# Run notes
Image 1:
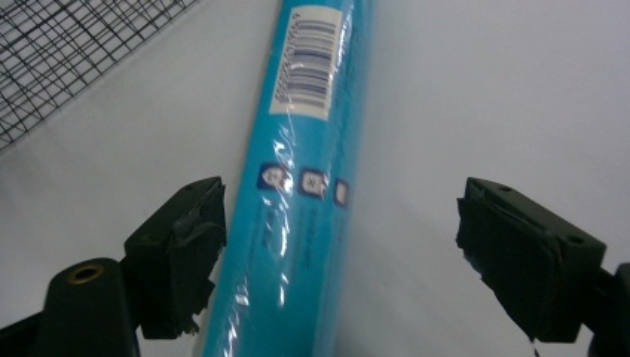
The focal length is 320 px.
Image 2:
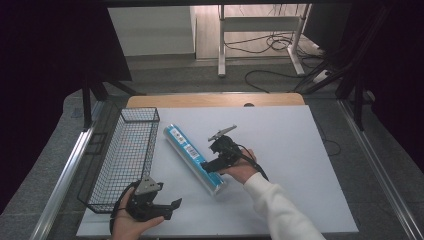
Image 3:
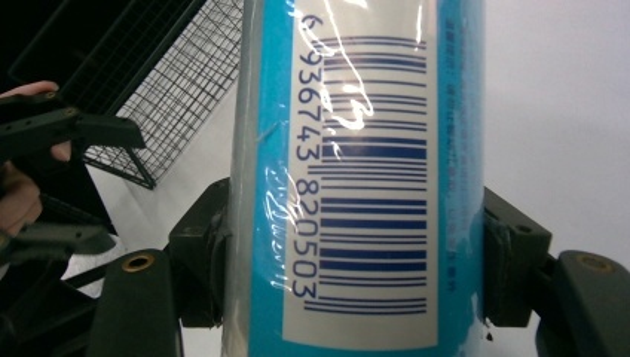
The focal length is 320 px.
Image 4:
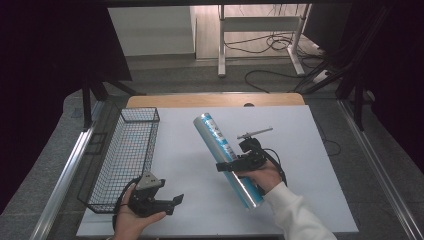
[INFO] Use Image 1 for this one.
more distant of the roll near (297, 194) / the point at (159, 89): The point at (159, 89).
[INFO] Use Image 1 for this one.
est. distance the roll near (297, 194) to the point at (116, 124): 16 cm.
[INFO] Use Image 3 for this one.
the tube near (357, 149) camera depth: 5 cm.
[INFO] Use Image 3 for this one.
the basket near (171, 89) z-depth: 38 cm.
